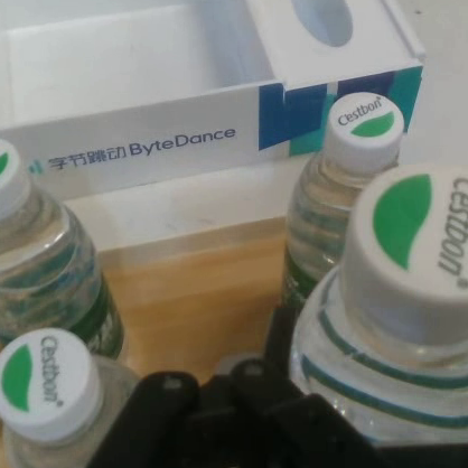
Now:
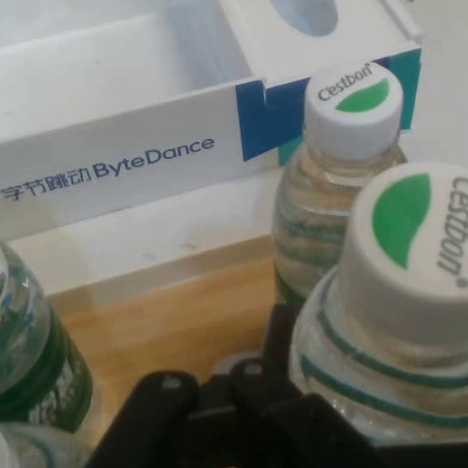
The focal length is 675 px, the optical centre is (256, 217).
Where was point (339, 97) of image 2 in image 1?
[354, 124]
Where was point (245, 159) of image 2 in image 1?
[260, 148]
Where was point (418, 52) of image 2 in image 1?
[420, 68]
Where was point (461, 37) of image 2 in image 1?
[460, 51]
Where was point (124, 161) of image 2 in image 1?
[156, 143]
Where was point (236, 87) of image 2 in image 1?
[260, 88]
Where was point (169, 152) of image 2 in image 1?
[195, 138]
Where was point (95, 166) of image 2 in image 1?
[131, 145]
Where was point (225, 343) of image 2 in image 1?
[234, 307]
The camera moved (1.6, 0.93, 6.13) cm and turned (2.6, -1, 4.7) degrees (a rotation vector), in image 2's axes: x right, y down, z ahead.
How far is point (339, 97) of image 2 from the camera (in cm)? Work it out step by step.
Match in image 1: (354, 124)
Lens distortion: small
With the camera's turn undone = (354, 124) rotated by (-2.6, 1, -4.7) degrees = (359, 147)
Parallax in y = 147 - 97 = 50 px
Pixels from centre = 147 - 217 = -70 px
Depth = (focal length * move down - pixels from centre * move ahead) / parallax = (675 * 0.93 - (-70) * 6.13) / 50 = (627.75 - (-429.1)) / 50 = 1056.85 / 50 = 21.1 cm
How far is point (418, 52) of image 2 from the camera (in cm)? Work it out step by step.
Match in image 1: (420, 68)
Lens distortion: small
With the camera's turn undone = (420, 68) rotated by (-2.6, 1, -4.7) degrees = (419, 86)
Parallax in y = 86 - 52 = 34 px
Pixels from centre = 86 - 217 = -131 px
Depth = (focal length * move down - pixels from centre * move ahead) / parallax = (675 * 0.93 - (-131) * 6.13) / 34 = (627.75 - (-803.03)) / 34 = 1430.78 / 34 = 42.1 cm
